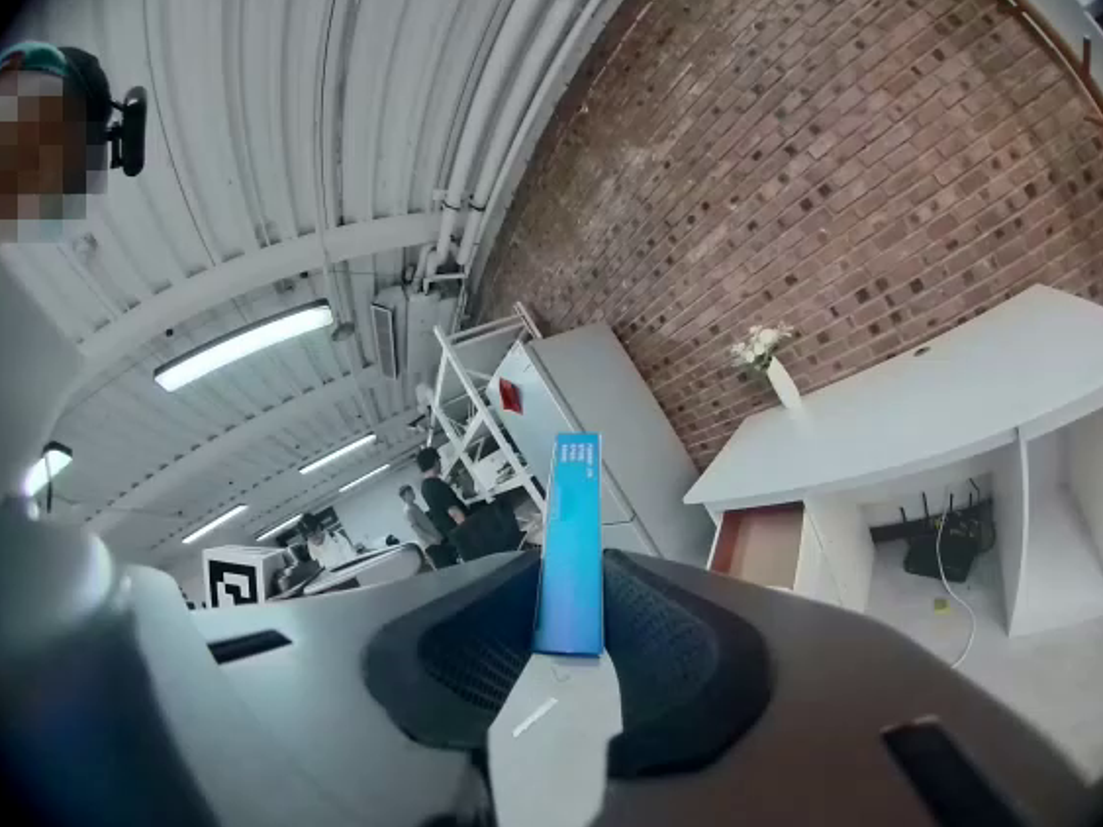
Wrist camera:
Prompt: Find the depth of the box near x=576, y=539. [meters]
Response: 0.106 m

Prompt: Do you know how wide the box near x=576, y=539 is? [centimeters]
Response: 2.2 cm

